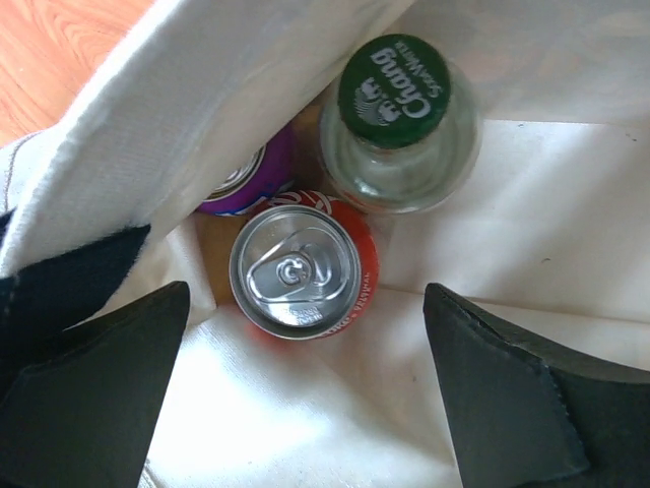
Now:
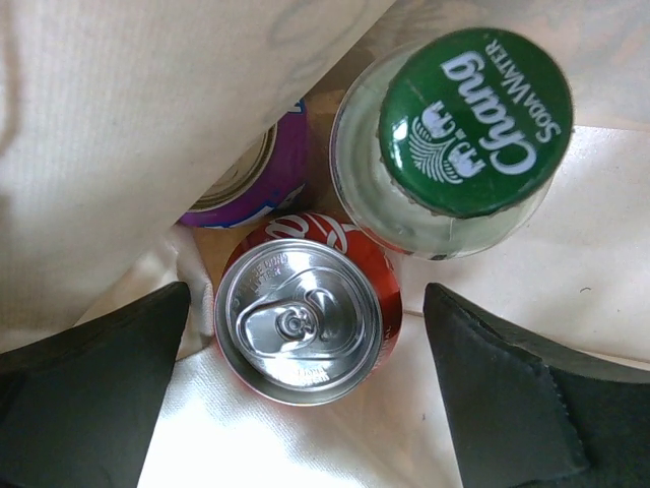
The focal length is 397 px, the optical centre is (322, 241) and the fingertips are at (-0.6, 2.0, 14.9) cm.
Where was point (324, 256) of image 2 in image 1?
[314, 217]
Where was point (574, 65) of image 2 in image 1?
[509, 77]
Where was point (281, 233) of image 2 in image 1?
[280, 203]
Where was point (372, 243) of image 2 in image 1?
[351, 210]
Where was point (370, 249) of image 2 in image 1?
[354, 214]
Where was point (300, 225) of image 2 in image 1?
[294, 197]
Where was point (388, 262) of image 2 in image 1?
[365, 226]
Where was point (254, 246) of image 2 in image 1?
[263, 212]
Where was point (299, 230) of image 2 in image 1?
[293, 200]
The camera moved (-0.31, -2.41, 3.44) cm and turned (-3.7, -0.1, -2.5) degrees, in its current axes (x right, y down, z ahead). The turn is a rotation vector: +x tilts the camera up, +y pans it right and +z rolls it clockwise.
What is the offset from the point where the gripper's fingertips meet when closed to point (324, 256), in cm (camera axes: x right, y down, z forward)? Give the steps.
Match in image 1: (314, 217)
Lens distortion: small
Without the rotation = (314, 217) rotated by (3.7, 0.1, 2.5) degrees = (316, 191)
Parallax in y = 191 - 256 = -65 px
Pixels from centre = 191 - 241 = -50 px
Depth = (focal length × move down - pixels from centre × move ahead) / parallax = (397 × (-2.41) - (-50) × 3.44) / (-65) = (-956.77 - (-172)) / (-65) = -784.77 / (-65) = 12.1 cm
Right of the camera = (x - centre x) × depth / focal length = (324 - 322) × 12.1 / 397 = 0.1 cm
Down from the camera = (y - centre y) × depth / focal length = (256 - 241) × 12.1 / 397 = 0.5 cm
Offset = (right, down, depth) - fingertips = (0.1, 0.5, 12.1) - (-0.6, 2.0, 14.9) = (0.7, -1.5, -2.8) cm
Between the fingers? no
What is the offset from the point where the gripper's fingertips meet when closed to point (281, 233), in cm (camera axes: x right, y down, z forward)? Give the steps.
Match in image 1: (280, 203)
Lens distortion: small
Without the rotation = (280, 203) rotated by (3.7, 0.1, 2.5) degrees = (283, 175)
Parallax in y = 175 - 233 = -58 px
Pixels from centre = 175 - 241 = -66 px
Depth = (focal length × move down - pixels from centre × move ahead) / parallax = (397 × (-2.41) - (-66) × 3.44) / (-58) = (-956.77 - (-227.04)) / (-58) = -729.73 / (-58) = 12.6 cm
Right of the camera = (x - centre x) × depth / focal length = (281 - 322) × 12.6 / 397 = -1.3 cm
Down from the camera = (y - centre y) × depth / focal length = (233 - 241) × 12.6 / 397 = -0.3 cm
Offset = (right, down, depth) - fingertips = (-1.3, -0.3, 12.6) - (-0.6, 2.0, 14.9) = (-0.7, -2.3, -2.3) cm
Between the fingers? no
